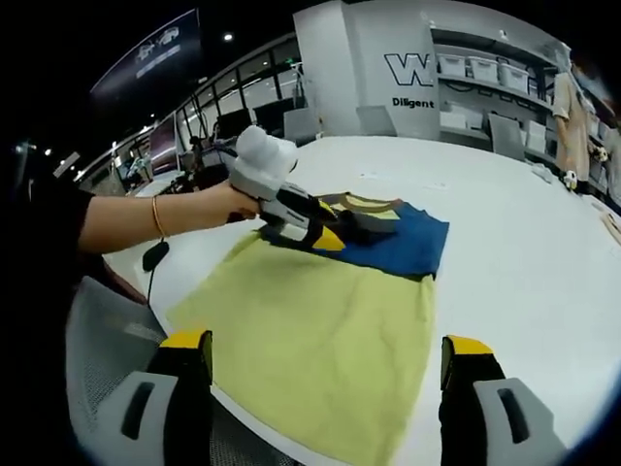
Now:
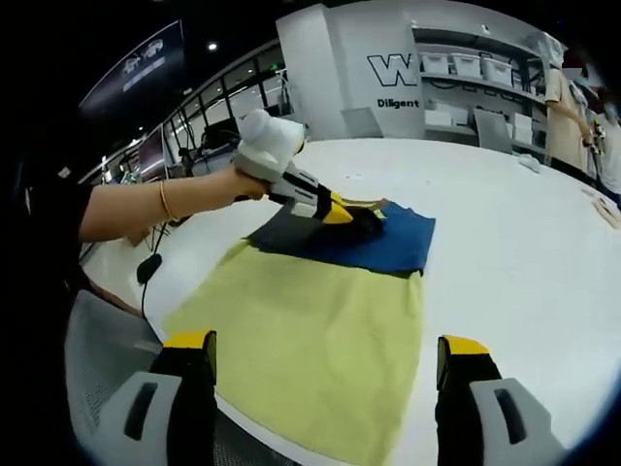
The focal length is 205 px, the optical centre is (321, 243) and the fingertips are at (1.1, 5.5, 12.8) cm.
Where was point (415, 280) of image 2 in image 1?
[428, 283]
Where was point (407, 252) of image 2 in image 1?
[420, 254]
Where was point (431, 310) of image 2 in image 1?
[441, 313]
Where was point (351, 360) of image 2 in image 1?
[358, 362]
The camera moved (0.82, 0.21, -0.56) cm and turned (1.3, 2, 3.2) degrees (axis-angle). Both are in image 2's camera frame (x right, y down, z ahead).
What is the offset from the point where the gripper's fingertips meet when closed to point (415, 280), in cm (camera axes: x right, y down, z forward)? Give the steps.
Same point in image 1: (428, 283)
Lens distortion: too large to triangulate
Depth ≈ 23.9 cm
Right of the camera ≈ 12.0 cm
Down from the camera ≈ 4.7 cm
From the fingertips = (right, down, depth) - fingertips = (12.0, 4.7, 23.9) - (1.1, 5.5, 12.8) = (10.9, -0.8, 11.1) cm
Would closing now pinch that exact spot? no
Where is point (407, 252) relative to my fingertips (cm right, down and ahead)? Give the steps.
Same point in image 1: (420, 254)
Lens distortion: small
Without the rotation = (420, 254) rotated by (-1.3, -2, -3.2) degrees = (412, 253)
Disparity in x = 412 - 407 = 5 px, too small to triangulate
Depth ≈ 28.5 cm
Right of the camera ≈ 12.6 cm
Down from the camera ≈ 1.3 cm
From the fingertips = (right, down, depth) - fingertips = (12.6, 1.3, 28.5) - (1.1, 5.5, 12.8) = (11.5, -4.2, 15.7) cm
Would closing now pinch that exact spot? no
